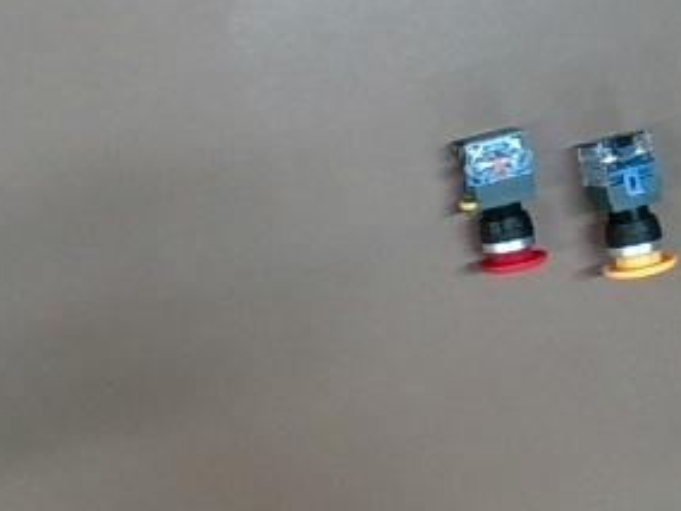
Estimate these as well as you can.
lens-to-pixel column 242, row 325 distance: 546 mm.
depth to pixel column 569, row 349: 571 mm.
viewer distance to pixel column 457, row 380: 568 mm.
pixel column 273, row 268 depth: 540 mm.
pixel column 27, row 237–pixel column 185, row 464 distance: 169 mm.
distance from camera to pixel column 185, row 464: 562 mm.
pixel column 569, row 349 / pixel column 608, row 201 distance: 99 mm.
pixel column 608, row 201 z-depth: 522 mm.
